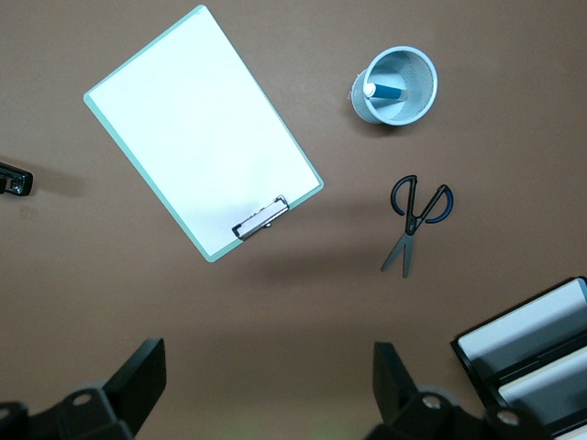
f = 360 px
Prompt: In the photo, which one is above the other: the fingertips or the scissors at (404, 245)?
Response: the scissors at (404, 245)

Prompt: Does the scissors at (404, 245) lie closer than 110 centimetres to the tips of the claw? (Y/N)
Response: Y

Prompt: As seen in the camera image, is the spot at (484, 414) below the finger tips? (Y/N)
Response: Y

